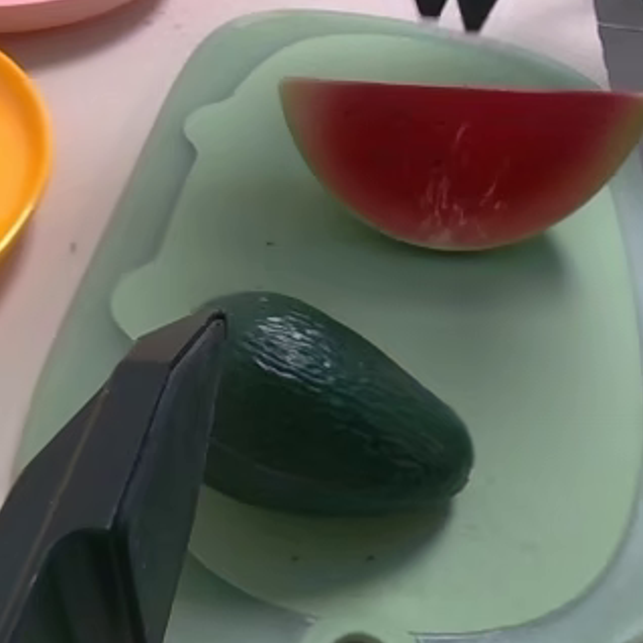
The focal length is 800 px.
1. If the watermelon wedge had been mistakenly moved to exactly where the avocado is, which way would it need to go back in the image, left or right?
right
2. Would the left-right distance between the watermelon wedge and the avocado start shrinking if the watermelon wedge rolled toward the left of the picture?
yes
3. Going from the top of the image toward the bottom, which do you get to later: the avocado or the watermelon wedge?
the avocado
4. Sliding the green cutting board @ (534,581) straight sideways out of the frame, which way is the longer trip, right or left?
left
